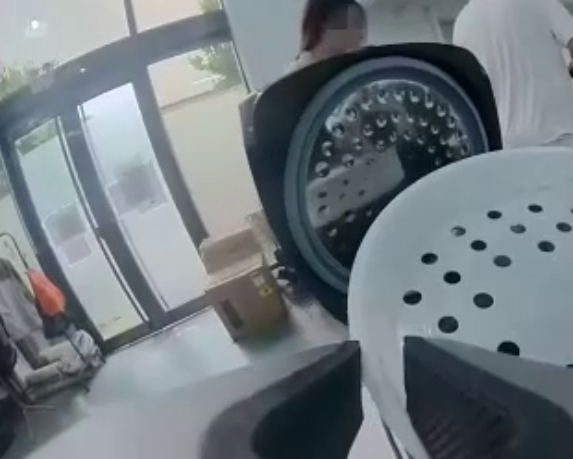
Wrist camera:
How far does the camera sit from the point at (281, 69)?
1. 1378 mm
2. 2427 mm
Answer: 2.
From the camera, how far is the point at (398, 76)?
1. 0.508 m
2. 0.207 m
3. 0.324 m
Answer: 2.
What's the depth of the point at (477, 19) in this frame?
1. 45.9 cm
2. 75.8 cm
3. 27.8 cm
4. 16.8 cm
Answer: 2.
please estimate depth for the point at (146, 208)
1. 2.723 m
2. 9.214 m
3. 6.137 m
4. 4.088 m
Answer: 1.
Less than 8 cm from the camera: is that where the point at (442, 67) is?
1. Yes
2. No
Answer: 2.
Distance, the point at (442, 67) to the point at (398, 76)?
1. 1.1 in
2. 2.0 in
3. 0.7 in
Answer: 2.
